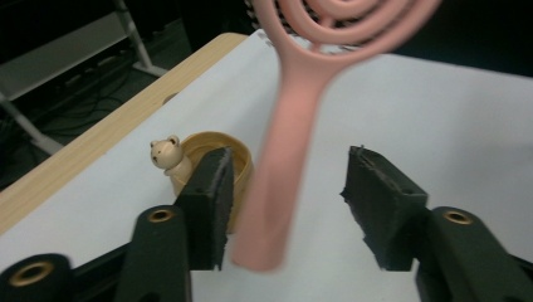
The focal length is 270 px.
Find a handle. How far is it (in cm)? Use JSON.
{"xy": [265, 217], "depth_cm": 12.5}
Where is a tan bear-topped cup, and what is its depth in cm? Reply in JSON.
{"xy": [203, 141], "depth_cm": 27.3}
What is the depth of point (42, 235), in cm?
29.6
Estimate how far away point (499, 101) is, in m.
0.38
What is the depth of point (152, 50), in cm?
205.2
